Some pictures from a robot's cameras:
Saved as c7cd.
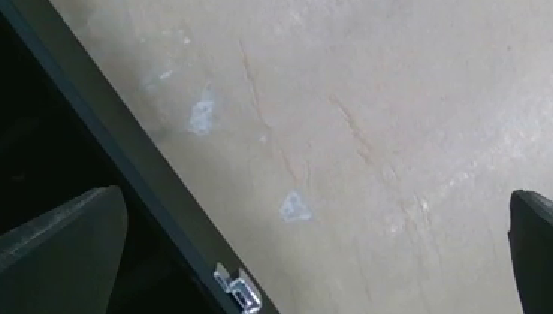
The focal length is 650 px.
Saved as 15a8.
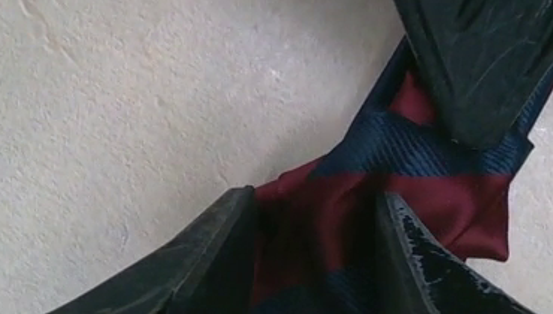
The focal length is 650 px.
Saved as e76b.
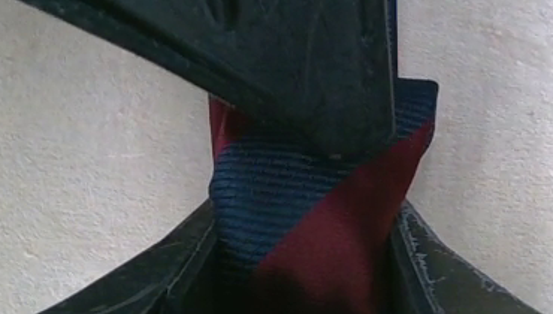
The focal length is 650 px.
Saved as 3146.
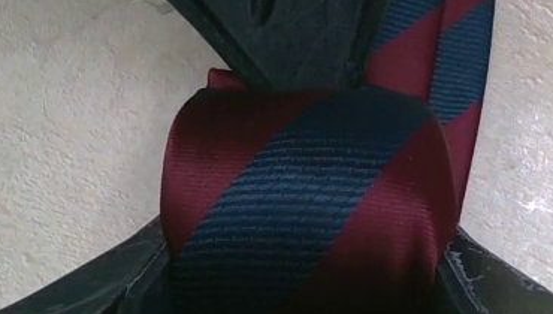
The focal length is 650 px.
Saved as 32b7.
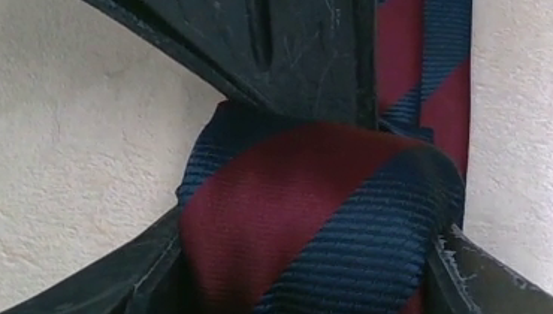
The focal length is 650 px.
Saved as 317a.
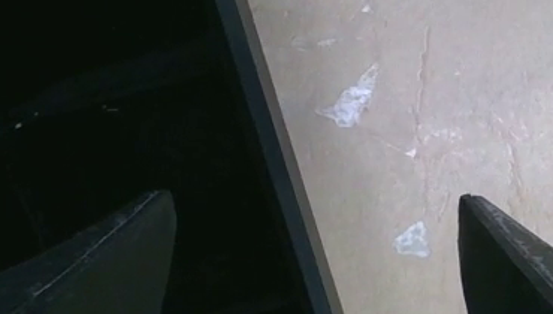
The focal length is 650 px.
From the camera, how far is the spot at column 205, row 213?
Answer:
The depth of the spot at column 205, row 213 is 24.4cm.
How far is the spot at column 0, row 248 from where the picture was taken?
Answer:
Relative to the camera, the spot at column 0, row 248 sits at a depth of 24.4cm.
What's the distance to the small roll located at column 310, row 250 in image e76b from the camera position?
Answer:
The distance between the lens and the small roll located at column 310, row 250 in image e76b is 11.4cm.
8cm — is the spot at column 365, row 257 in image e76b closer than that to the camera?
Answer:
No
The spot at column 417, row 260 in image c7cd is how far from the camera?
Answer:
The z-distance from the camera to the spot at column 417, row 260 in image c7cd is 36.3cm.
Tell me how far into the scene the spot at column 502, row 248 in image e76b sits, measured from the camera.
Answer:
The image puts the spot at column 502, row 248 in image e76b at a depth of 15.3cm.
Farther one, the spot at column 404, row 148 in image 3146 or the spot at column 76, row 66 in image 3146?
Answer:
In terms of distance to the camera, between the spot at column 404, row 148 in image 3146 and the spot at column 76, row 66 in image 3146 the larger belongs to the spot at column 76, row 66 in image 3146.
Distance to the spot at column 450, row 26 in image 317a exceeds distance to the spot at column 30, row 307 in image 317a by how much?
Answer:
The distance from the camera to the spot at column 450, row 26 in image 317a minus the distance to the spot at column 30, row 307 in image 317a comes out to 16.9cm.
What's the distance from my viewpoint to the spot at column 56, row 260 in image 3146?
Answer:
The spot at column 56, row 260 in image 3146 lies at roughly 15.7cm from the camera.
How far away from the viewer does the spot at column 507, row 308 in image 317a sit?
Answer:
From the look of it, the spot at column 507, row 308 in image 317a is 9.9cm from the camera.
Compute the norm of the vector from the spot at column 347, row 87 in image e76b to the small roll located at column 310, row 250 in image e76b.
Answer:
Straight-line distance, the spot at column 347, row 87 in image e76b to the small roll located at column 310, row 250 in image e76b: 3.0cm.
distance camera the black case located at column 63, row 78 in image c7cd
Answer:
The black case located at column 63, row 78 in image c7cd is at a depth of 26.4cm.
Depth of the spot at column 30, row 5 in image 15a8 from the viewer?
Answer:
The spot at column 30, row 5 in image 15a8 sits 16.6cm from the camera.
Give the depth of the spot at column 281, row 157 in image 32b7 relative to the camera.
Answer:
The distance between the camera and the spot at column 281, row 157 in image 32b7 comes out to 11.9cm.
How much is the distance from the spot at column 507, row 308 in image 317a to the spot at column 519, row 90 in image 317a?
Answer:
Going straight from the spot at column 507, row 308 in image 317a to the spot at column 519, row 90 in image 317a covers 18.5cm.
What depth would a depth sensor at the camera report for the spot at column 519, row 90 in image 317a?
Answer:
The camera depth at the spot at column 519, row 90 in image 317a is 26.4cm.
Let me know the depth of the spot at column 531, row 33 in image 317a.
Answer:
The camera sees the spot at column 531, row 33 in image 317a at a depth of 25.6cm.
